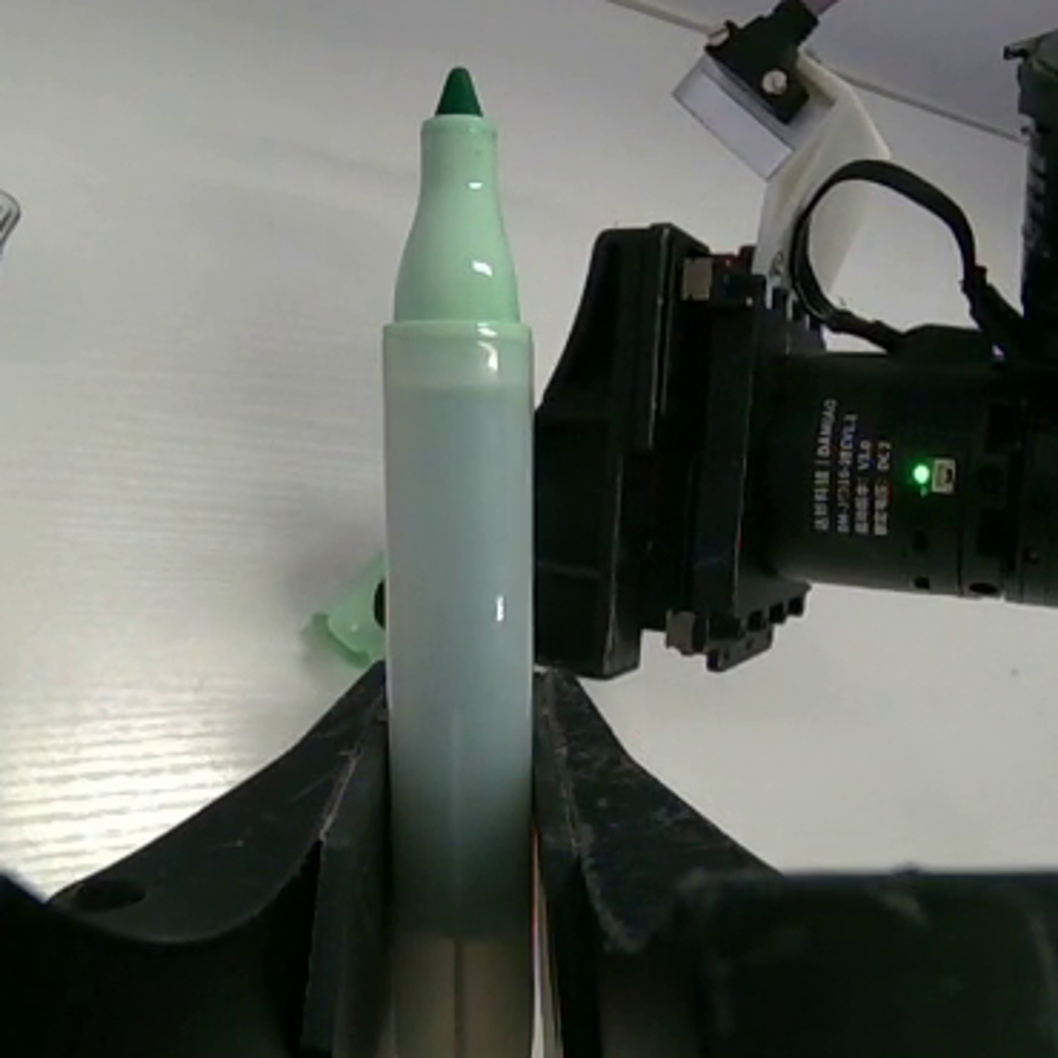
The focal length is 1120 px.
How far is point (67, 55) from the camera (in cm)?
40.7
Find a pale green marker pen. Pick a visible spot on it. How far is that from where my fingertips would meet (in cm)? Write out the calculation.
Where the fingertips would meet: pixel (473, 687), depth: about 14.9 cm
Pale green marker pen: pixel (456, 347), depth: about 10.1 cm
Forward = object depth - fingertip depth = 10.1 - 14.9 = -4.8 cm
Right of the fingertips: about 0.0 cm
Down from the fingertips: about -3.6 cm
Total distance = sqrt(forward^2 + right^2 + down^2) = sqrt((-4.8)^2 + 0.0^2 + (-3.6)^2) = 6.0 cm
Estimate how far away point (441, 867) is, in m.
0.102
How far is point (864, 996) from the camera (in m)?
0.032
